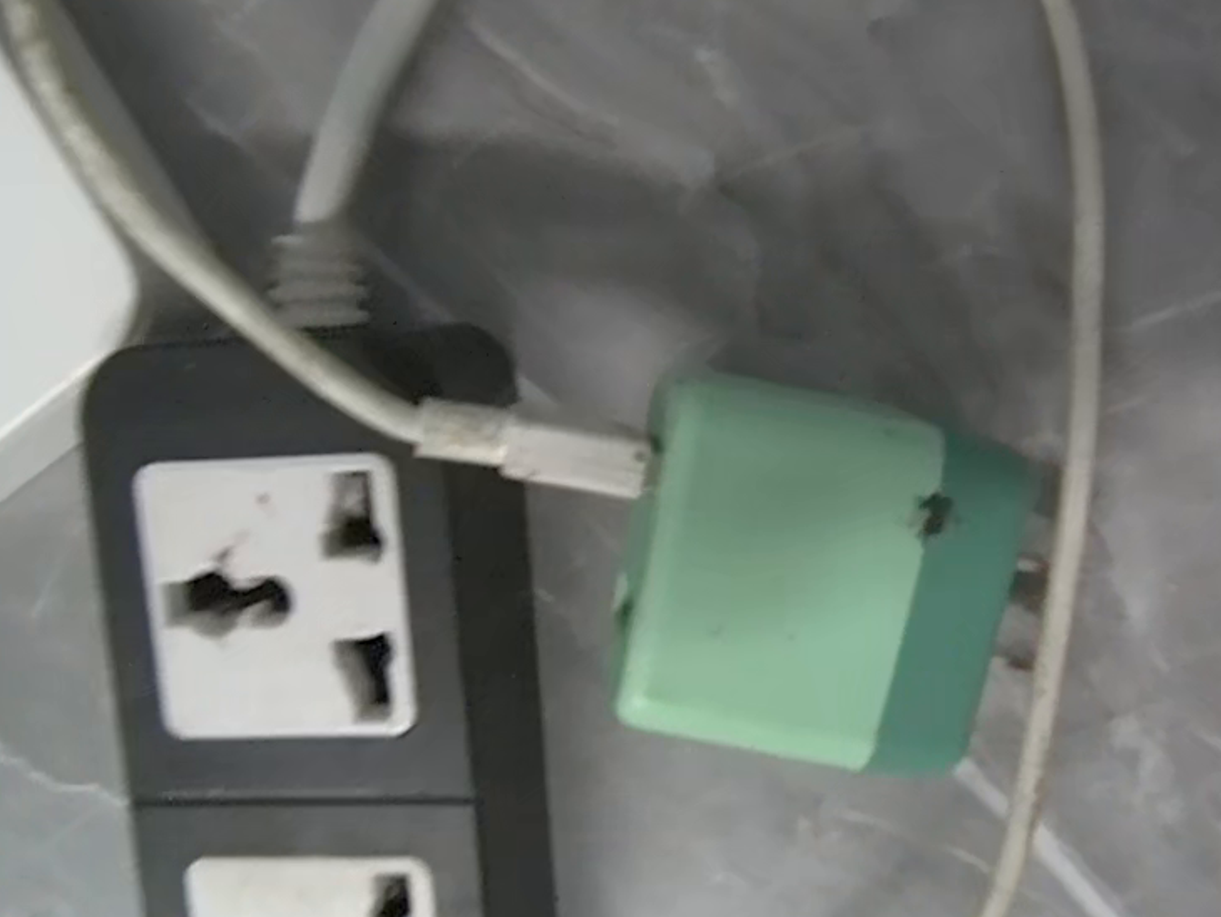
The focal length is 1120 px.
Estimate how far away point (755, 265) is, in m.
0.16
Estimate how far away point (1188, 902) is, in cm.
16.8
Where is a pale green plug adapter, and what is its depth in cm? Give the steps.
Location: (830, 526)
Edges: (631, 541), (1003, 616)
Span in the image = √((1003 - 631)² + (616 - 541)²) = 379 px
Physical span ≈ 4.7 cm
Distance = focal length × physical span / span in the image = 1120 × 4.7 / 379 = 13.9 cm
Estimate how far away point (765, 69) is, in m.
0.16
